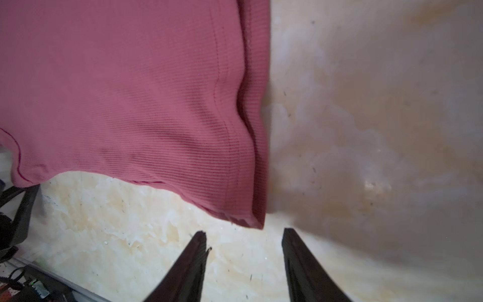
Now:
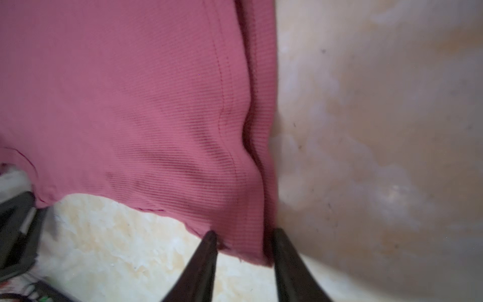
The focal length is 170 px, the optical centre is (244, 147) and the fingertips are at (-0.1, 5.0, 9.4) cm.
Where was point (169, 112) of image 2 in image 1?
[165, 83]
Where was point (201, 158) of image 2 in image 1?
[196, 128]
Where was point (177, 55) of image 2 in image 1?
[174, 24]
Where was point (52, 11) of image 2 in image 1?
out of view
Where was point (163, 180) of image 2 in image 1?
[159, 151]
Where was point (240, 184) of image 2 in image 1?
[233, 152]
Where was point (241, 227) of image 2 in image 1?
[233, 193]
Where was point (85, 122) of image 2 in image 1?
[78, 97]
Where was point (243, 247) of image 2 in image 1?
[235, 211]
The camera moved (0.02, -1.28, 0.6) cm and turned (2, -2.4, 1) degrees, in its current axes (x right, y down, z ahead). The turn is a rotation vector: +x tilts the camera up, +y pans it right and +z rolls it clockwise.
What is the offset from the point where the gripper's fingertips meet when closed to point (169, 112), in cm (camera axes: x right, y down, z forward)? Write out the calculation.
In image 1: (165, 83)
Lens distortion: small, but non-square pixels can throw off triangulation
Depth by eye ≈ 9.8 cm
Right of the camera = (x − centre x) × depth / focal length = (169 − 244) × 9.8 / 170 = -4.3 cm
Down from the camera = (y − centre y) × depth / focal length = (112 − 147) × 9.8 / 170 = -2.0 cm
Offset = (right, down, depth) − fingertips = (-4.3, -2.0, 9.8) − (-0.1, 5.0, 9.4) = (-4.2, -7.0, 0.4) cm
Is that point where the fingertips would close? no
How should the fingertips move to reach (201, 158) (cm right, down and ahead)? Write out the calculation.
In image 1: (196, 128)
Lens distortion: small
Corrected for the turn = (196, 128) rotated by (-2, 2.4, -1) degrees = (203, 135)
Disparity in y = 135 − 158 = -23 px
Pixels from centre = 135 − 147 = -12 px
Depth = (focal length × move down − pixels from centre × move ahead) / disparity = (170 × (-1.28) − (-12) × 0.6) / (-23) = (-217.6 − (-7.2)) / (-23) = -210.4 / (-23) = 9.1 cm
Right of the camera = (x − centre x) × depth / focal length = (201 − 244) × 9.1 / 170 = -2.3 cm
Down from the camera = (y − centre y) × depth / focal length = (158 − 147) × 9.1 / 170 = 0.6 cm
Offset = (right, down, depth) − fingertips = (-2.3, 0.6, 9.1) − (-0.1, 5.0, 9.4) = (-2.2, -4.4, -0.3) cm
Is that point where the fingertips would close? no
